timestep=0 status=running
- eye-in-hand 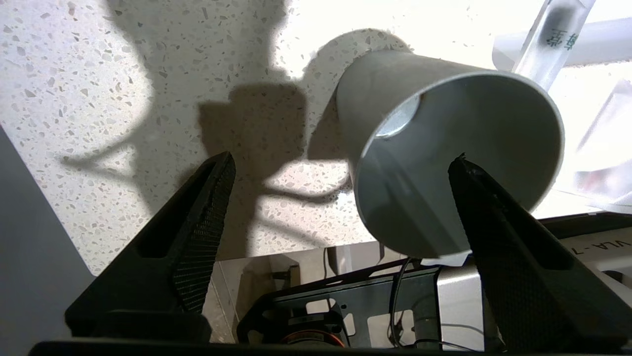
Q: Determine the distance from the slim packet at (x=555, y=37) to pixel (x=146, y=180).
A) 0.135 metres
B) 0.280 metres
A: B)
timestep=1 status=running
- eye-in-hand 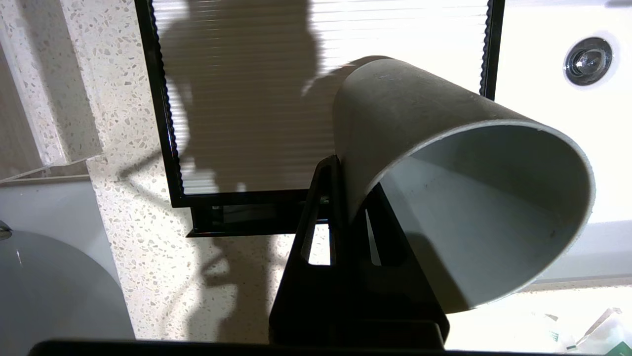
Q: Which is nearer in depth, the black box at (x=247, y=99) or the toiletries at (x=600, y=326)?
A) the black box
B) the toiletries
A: A)
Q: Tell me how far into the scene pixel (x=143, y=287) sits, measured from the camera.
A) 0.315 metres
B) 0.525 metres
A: A)
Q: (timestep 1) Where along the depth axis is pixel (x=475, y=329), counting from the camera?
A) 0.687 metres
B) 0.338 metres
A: B)
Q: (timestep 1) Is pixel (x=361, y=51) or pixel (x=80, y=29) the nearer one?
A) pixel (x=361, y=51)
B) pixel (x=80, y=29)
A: A)
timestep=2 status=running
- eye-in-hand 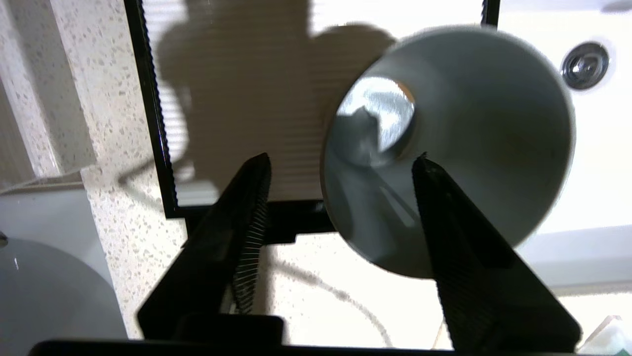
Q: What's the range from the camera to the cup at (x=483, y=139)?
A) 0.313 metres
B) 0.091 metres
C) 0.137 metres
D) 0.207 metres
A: C)
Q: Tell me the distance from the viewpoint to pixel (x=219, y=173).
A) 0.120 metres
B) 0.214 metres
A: B)
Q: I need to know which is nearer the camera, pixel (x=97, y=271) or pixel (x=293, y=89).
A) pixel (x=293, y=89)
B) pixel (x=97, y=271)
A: A)
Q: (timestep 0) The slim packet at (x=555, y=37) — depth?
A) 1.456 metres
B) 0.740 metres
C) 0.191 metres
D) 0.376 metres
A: C)
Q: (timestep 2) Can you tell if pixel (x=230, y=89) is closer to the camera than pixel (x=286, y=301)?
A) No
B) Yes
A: B)
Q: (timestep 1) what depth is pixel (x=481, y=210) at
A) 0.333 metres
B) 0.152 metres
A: B)
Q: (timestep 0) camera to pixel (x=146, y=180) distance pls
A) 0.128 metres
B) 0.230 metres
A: B)
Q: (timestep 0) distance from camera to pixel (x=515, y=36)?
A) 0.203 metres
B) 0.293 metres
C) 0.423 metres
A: A)
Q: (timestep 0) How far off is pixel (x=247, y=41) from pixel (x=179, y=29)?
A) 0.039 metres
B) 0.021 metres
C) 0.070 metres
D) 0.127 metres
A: A)
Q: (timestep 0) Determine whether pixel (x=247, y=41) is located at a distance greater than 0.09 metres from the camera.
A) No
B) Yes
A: B)
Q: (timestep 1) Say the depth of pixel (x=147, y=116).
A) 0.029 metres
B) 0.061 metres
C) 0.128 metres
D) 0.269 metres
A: D)
